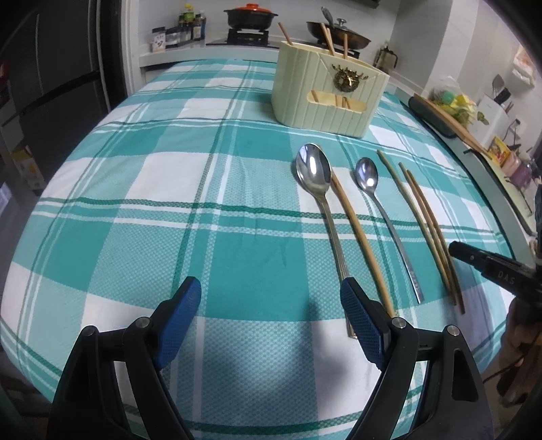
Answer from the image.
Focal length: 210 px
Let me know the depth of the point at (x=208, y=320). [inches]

4.9 inches

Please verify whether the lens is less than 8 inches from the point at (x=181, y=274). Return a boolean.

true

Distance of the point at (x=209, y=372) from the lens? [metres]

0.103 metres

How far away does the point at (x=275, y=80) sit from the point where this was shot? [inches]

11.5 inches

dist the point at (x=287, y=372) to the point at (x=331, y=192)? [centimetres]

17.4 centimetres

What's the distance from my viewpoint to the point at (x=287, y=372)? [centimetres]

10.9 centimetres

